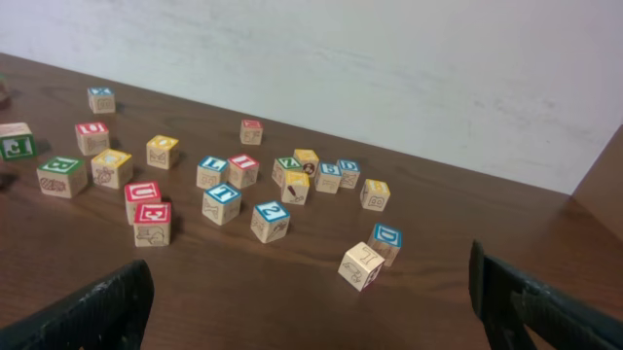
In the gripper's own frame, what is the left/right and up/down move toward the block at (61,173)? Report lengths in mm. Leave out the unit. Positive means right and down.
-247, 58
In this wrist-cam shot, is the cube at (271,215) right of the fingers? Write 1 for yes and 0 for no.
0
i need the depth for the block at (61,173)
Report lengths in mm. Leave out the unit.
312
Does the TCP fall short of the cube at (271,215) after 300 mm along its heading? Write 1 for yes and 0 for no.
0
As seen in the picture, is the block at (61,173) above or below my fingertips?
above
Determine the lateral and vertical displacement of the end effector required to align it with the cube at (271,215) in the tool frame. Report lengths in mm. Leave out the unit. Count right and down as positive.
-41, 107
